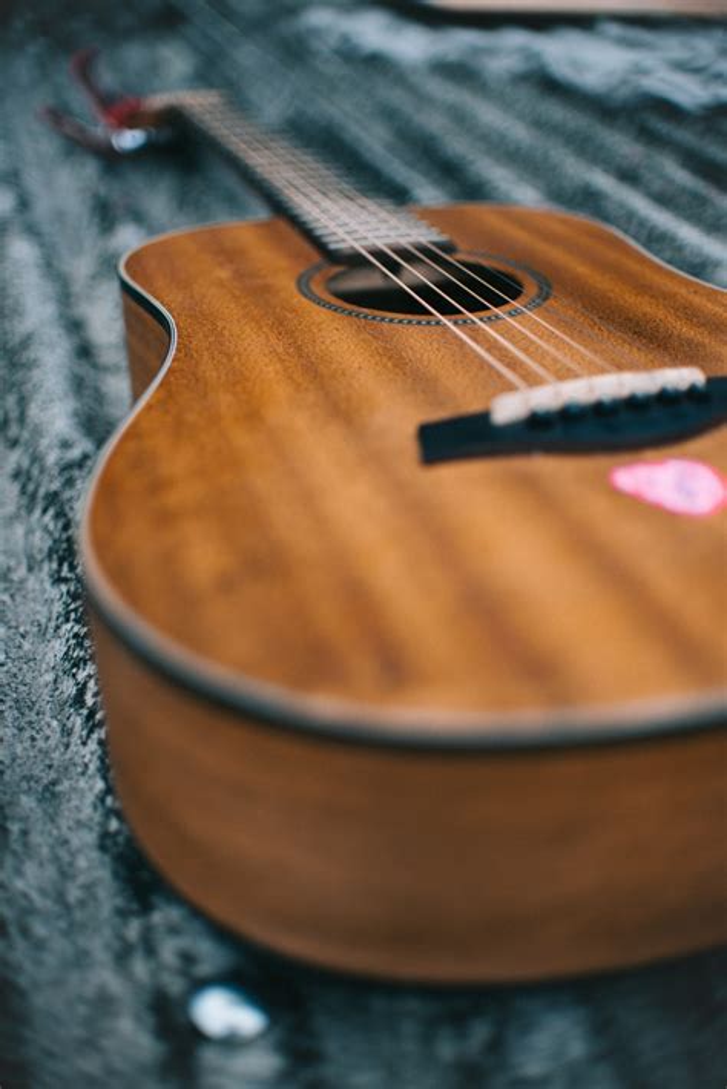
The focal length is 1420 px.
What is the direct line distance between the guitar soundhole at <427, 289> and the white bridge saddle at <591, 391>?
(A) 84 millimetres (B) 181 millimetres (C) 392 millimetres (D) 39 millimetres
(B)
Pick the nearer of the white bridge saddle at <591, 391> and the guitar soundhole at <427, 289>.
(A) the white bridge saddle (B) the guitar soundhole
(A)
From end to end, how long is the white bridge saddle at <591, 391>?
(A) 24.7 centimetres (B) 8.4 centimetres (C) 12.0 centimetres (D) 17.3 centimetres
(B)
